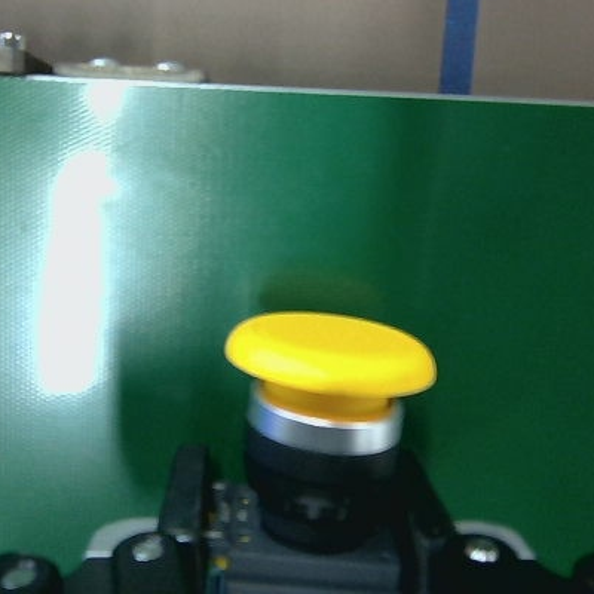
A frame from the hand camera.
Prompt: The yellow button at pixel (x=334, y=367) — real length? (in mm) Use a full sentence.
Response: In the real world, the longest dimension of the yellow button at pixel (x=334, y=367) is about 41 mm.

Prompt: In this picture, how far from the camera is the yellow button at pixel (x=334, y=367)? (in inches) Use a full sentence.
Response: The yellow button at pixel (x=334, y=367) appears at a camera distance of 5.0 in.

